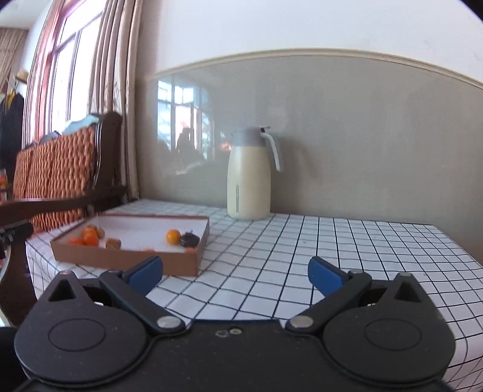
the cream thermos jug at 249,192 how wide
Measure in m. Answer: Around 0.125 m
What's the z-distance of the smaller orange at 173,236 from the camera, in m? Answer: Around 0.482 m
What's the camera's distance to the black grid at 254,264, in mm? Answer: Around 416 mm
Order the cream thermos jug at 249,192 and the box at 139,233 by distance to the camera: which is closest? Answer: The box
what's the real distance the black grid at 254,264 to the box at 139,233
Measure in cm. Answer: Around 31.0 cm
